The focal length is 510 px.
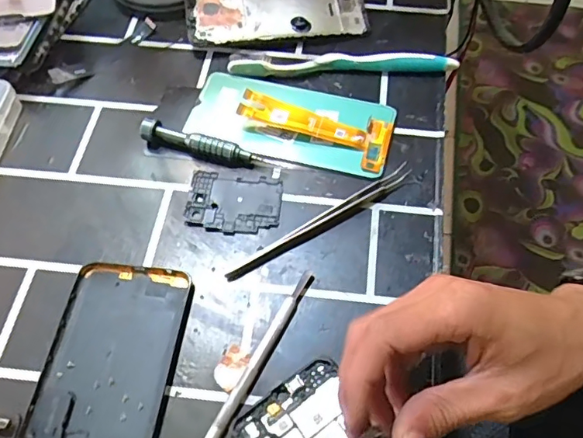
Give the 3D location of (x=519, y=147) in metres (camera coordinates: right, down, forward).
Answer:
(0.617, -0.194, 1.354)

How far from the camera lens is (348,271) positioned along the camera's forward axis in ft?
1.129

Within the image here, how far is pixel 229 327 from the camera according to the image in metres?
0.331

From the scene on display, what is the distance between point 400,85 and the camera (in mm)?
428

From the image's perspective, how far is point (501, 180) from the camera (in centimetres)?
131.5

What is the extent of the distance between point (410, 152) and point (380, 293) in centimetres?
11.8

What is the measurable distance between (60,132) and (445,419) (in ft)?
1.144

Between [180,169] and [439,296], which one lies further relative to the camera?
[180,169]

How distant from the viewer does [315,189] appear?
380 millimetres

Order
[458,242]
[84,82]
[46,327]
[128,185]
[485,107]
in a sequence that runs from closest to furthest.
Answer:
[46,327] → [128,185] → [84,82] → [458,242] → [485,107]

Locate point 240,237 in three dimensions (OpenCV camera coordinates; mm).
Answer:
(-35, 13, 359)

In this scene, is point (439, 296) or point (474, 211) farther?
point (474, 211)

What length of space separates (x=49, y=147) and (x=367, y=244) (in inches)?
9.97

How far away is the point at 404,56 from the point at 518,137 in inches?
42.93

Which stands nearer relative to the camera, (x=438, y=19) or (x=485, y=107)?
(x=438, y=19)

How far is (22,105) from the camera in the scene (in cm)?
42.8

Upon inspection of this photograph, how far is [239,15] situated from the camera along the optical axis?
44.9cm

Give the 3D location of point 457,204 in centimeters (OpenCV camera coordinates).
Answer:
(42.4, -3.7, 128.8)

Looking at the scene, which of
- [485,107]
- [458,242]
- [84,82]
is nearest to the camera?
[84,82]

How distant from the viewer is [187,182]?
1.255 feet

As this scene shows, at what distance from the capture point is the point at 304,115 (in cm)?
39.8

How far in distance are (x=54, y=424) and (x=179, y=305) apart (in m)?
0.094

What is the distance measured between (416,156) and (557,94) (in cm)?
129.4
